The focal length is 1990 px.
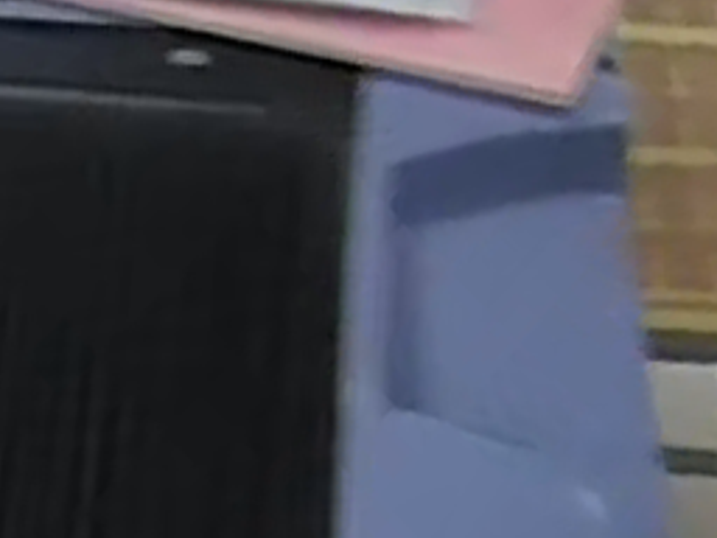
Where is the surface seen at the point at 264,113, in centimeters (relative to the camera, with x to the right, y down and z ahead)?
(-2.6, -4.2, 54.4)

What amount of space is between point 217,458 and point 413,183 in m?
0.119

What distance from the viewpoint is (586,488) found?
0.476 m

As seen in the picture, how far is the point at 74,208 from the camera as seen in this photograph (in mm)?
504

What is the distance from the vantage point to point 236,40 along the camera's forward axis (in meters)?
0.562

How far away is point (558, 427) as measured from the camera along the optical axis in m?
0.484

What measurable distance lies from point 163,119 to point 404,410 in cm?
12.2

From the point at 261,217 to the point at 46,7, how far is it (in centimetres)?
11.1

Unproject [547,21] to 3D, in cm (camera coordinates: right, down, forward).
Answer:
(5.5, -7.2, 57.2)

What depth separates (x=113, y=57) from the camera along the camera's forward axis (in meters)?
0.559

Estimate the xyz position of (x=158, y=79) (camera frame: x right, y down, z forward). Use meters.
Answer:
(-0.055, -0.052, 0.552)

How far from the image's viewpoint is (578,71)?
555 mm

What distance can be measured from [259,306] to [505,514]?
78 mm

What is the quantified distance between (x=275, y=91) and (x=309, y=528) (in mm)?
158

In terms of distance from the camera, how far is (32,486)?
42.8 centimetres

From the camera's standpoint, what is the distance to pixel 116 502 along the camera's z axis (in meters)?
0.427

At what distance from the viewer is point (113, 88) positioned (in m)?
0.549
